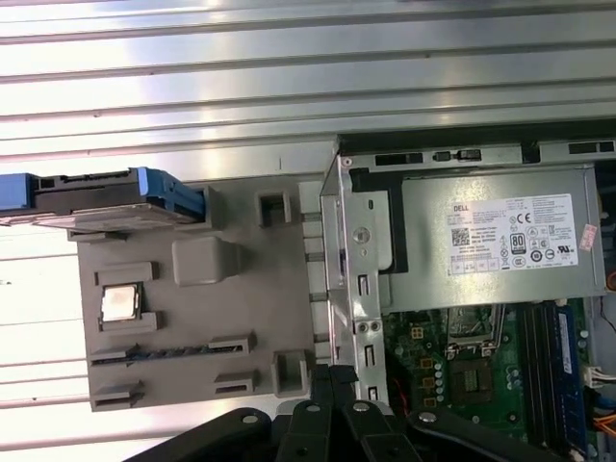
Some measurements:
Of the disk at x=106, y=196 and the spot at x=52, y=58, the more remote from the camera is the spot at x=52, y=58.
The distance of the spot at x=413, y=82 from the disk at x=106, y=196 is about 0.31m.
The small chip at x=119, y=303 is at a depth of 0.35m.
In camera coordinates, the spot at x=511, y=75 has a depth of 0.39m.
The direct distance between the spot at x=287, y=20 and the small chip at x=119, y=303 works out to 0.32m.
The estimated depth of the spot at x=413, y=78 from the camera is 0.39m.
From the camera's viewpoint, the farther of the spot at x=287, y=20 and the spot at x=18, y=203 is the spot at x=287, y=20.
